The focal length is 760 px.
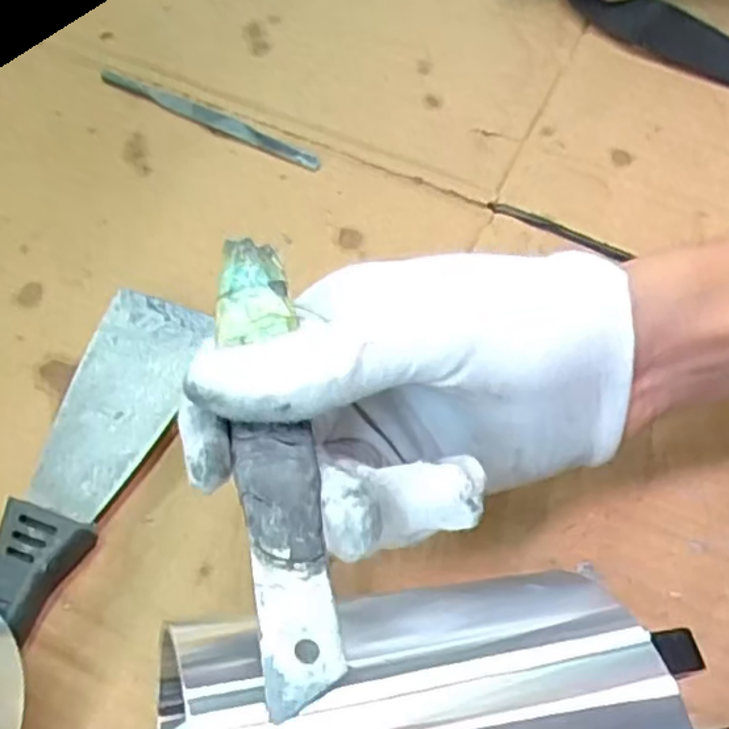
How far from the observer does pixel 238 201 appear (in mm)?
346

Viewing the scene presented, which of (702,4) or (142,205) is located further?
(702,4)

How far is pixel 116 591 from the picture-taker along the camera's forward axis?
263mm

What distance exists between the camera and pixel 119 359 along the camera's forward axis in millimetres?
295

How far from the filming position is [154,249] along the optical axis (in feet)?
1.080

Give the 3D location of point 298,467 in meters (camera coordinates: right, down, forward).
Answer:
(-0.016, 0.025, 0.187)

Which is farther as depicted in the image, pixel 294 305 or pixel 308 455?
pixel 294 305

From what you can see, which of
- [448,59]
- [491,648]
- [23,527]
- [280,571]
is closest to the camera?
[280,571]

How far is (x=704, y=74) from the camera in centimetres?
38.7

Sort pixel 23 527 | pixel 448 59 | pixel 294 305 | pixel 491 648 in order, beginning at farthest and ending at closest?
pixel 448 59 > pixel 23 527 > pixel 294 305 > pixel 491 648

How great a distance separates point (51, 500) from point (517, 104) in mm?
280

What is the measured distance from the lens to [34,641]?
25.4 centimetres

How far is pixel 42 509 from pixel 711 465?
0.803 ft

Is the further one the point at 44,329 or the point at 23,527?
the point at 44,329

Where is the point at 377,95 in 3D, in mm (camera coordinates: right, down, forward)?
(6, -132, 376)

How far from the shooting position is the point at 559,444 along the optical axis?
226 millimetres

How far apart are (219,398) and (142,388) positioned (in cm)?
12.1

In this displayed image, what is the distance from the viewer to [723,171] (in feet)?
1.180

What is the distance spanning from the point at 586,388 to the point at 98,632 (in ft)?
0.585

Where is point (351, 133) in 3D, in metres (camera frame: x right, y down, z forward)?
(-0.006, -0.111, 0.367)

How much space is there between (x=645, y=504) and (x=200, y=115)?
266 mm

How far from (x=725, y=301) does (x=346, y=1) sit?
0.281 meters

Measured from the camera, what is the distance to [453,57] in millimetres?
393
